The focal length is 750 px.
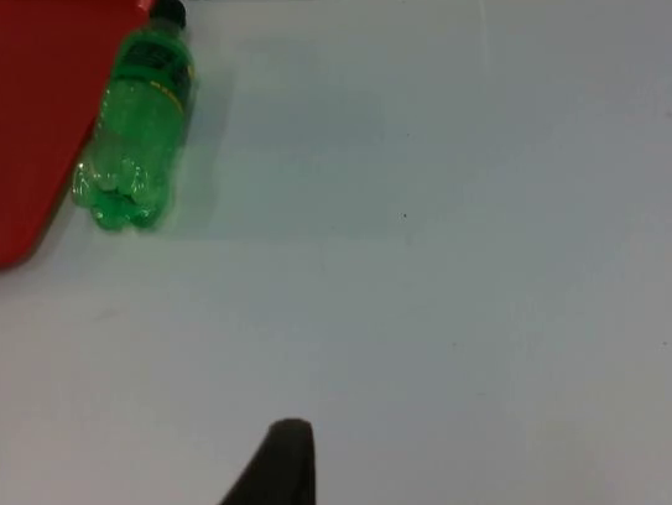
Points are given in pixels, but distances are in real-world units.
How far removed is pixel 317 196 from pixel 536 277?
16.7cm

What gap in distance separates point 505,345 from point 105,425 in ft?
0.788

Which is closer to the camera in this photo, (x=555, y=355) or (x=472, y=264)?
(x=555, y=355)

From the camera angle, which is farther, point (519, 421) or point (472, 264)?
point (472, 264)

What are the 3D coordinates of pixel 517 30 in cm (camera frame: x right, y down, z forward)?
(16.2, -19.8, 67.8)

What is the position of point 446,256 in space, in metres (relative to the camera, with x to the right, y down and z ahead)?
(0.074, 0.003, 0.508)

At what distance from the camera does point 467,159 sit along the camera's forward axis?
572 millimetres

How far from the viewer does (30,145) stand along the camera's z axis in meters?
0.599

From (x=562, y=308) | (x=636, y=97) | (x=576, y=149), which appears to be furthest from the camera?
(x=636, y=97)

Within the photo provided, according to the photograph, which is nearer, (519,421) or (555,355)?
(519,421)

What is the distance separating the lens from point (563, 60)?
647 millimetres

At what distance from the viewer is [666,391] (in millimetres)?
433

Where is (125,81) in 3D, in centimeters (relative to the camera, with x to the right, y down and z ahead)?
(-15.2, -12.4, 55.3)

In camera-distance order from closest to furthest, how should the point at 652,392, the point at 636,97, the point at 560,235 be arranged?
the point at 652,392
the point at 560,235
the point at 636,97

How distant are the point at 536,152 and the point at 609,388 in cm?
20.6

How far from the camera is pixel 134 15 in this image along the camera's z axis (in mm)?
713

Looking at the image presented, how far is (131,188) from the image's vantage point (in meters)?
0.508

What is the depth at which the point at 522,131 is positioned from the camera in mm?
589

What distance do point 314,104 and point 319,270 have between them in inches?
7.00

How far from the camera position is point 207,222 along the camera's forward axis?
1.772 feet

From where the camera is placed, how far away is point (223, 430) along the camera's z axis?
0.430m

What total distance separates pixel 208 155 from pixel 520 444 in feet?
1.050

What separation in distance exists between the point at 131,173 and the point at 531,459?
0.310 m
